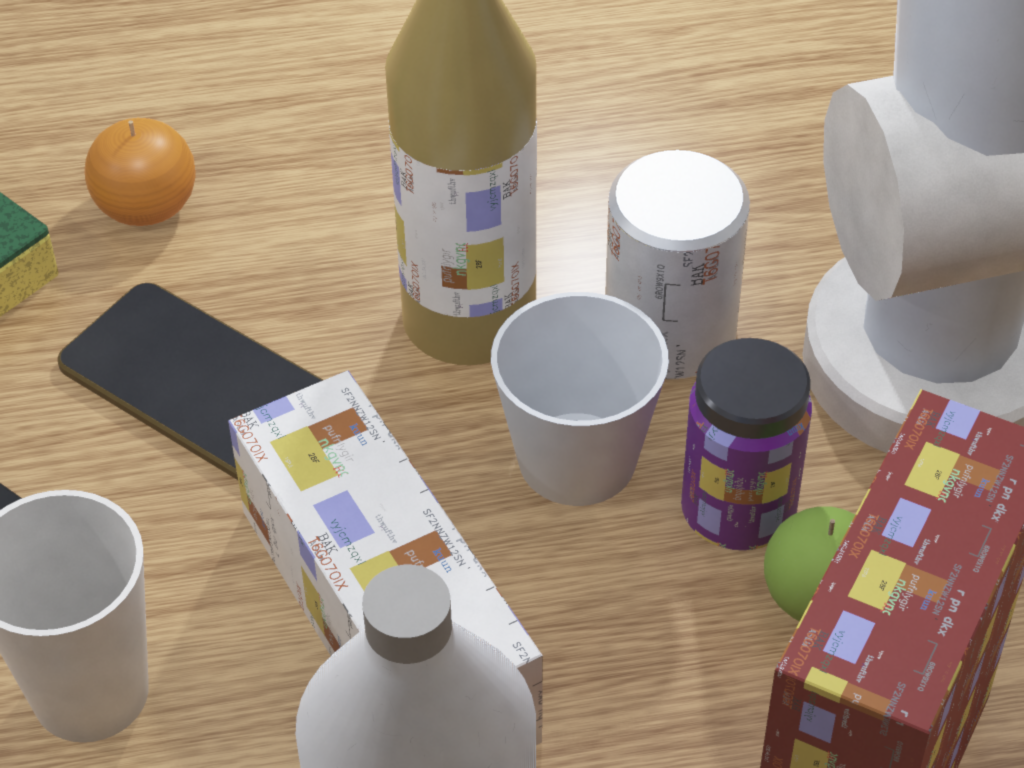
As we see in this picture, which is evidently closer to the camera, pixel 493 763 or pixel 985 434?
pixel 493 763

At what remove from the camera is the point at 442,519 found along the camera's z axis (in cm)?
106.1

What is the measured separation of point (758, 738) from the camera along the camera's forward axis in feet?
3.514

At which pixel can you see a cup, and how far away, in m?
(578, 381), 1.184 m

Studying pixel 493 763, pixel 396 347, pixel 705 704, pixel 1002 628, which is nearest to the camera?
pixel 493 763

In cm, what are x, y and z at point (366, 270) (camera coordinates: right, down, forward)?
(-8.4, -6.5, 127.4)

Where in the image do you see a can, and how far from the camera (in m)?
[679, 250], 1.136 m

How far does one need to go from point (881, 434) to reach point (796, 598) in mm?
131

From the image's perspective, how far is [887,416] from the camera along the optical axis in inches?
45.65

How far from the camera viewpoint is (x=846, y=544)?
895mm

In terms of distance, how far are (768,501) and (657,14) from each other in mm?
430

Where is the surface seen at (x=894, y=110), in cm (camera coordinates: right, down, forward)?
(18.3, -13.1, 106.0)

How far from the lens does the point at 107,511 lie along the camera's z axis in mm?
1030

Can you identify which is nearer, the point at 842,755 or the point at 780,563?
the point at 842,755

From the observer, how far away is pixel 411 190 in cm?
113.8

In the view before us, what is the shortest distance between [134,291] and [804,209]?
0.393m

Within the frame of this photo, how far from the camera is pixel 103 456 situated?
3.895 ft

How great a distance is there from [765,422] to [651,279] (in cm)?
12.9

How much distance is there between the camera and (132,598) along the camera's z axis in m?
1.003
